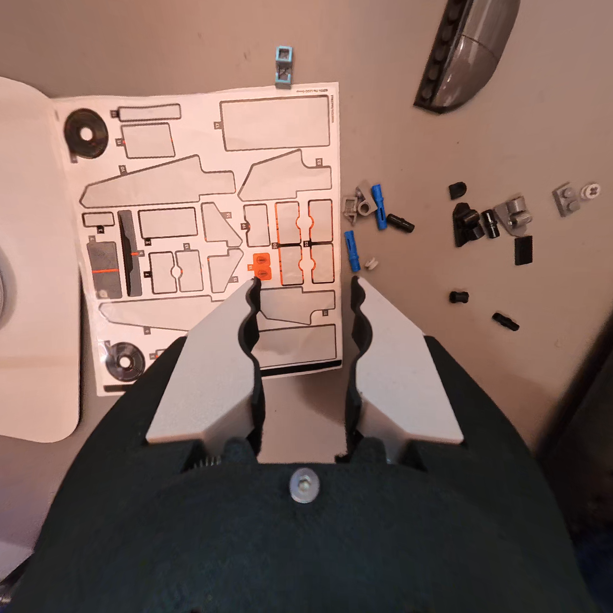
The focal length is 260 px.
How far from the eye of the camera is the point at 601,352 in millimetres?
169

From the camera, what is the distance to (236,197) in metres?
0.144

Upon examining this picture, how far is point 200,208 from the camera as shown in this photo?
0.145 m

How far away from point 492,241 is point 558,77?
82 millimetres

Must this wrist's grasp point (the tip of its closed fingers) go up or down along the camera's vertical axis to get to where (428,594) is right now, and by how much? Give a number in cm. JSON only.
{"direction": "down", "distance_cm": 5.7}

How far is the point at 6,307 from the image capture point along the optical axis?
0.162 meters

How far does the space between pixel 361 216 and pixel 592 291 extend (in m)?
0.151

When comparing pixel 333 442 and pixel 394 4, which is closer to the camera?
pixel 394 4

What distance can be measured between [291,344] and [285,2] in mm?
176

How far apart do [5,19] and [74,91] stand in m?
0.040

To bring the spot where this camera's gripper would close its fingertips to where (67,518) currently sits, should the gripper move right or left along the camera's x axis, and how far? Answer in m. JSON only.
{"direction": "left", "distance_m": 0.045}

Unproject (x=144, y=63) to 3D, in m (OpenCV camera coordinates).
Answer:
(-0.082, -0.122, 0.130)

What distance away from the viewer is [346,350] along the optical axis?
172mm

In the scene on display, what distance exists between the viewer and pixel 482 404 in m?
0.068

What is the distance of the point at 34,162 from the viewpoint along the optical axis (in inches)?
5.50

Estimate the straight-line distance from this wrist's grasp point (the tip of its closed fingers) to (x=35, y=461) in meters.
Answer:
0.253

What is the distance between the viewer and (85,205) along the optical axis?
0.145 meters

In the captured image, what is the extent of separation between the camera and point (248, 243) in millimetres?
150

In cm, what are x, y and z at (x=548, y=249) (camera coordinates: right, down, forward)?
(14.3, -3.4, 15.2)

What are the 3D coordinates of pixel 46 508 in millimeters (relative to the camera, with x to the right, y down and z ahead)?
(-214, 166, 212)

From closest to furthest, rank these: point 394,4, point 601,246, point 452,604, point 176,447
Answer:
point 452,604
point 176,447
point 394,4
point 601,246

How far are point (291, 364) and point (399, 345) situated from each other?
98mm

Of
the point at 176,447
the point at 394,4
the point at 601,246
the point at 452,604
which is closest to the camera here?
the point at 452,604

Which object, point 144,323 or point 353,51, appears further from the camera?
point 144,323

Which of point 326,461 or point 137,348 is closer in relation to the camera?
point 137,348

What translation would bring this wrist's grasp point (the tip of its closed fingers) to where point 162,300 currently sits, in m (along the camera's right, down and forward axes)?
(-0.089, 0.012, 0.006)

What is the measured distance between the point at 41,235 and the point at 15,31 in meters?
0.097
